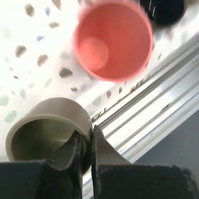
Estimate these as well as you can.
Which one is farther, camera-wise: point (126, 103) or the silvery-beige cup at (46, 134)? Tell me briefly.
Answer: Point (126, 103).
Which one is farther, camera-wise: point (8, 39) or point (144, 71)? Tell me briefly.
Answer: Point (144, 71).
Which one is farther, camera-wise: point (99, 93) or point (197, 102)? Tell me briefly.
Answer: Point (197, 102).
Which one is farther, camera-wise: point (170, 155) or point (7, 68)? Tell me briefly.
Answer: Point (170, 155).
